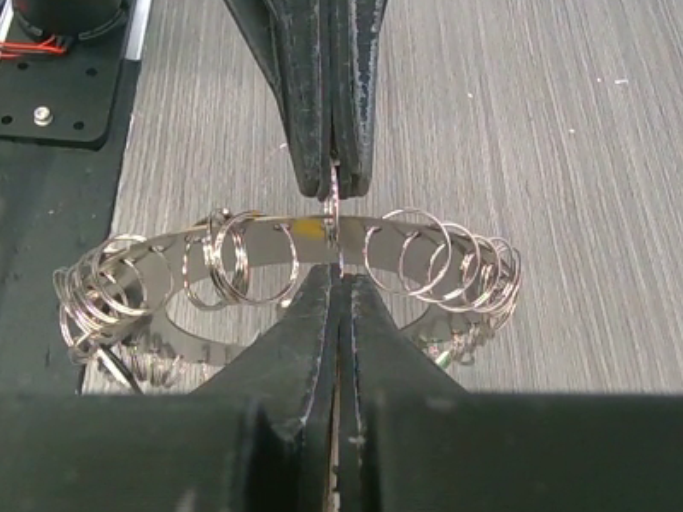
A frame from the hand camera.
dist the spot at pixel [383, 349] to the spot at pixel [444, 84] (inches) ... 14.7
the spot at pixel [615, 70]/the spot at pixel [419, 403] closer to camera ... spot at pixel [419, 403]
the spot at pixel [161, 14] camera range (inches) ... 17.1
